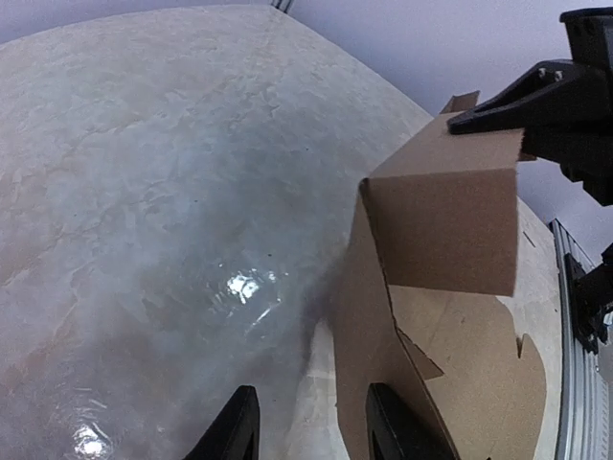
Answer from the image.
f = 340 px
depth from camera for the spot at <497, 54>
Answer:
479 mm
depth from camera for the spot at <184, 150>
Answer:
242 mm
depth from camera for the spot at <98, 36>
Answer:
285 mm
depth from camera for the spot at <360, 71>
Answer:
517 mm
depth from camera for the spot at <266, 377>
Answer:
171 mm
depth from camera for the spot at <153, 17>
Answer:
356 mm
